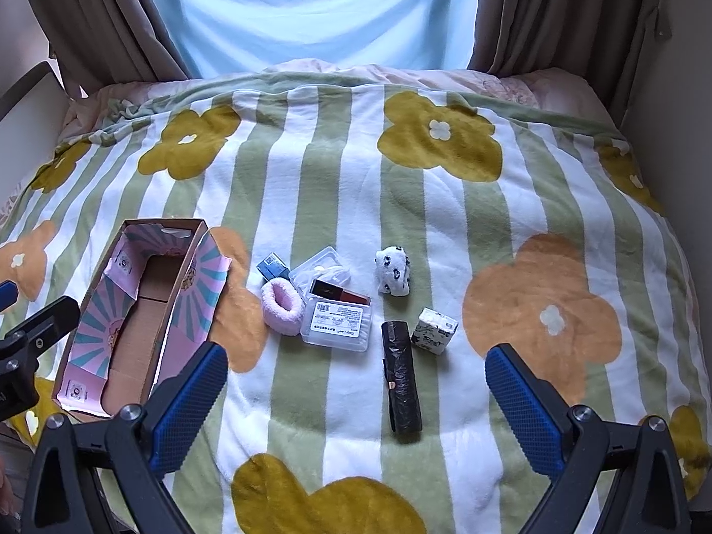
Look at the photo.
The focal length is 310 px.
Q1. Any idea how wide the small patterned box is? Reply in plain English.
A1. 1.9 in or so.

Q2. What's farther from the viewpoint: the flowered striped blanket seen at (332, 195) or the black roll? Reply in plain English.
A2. The flowered striped blanket, I'd say.

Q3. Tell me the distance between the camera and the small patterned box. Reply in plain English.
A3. The camera is 14.0 in from the small patterned box.

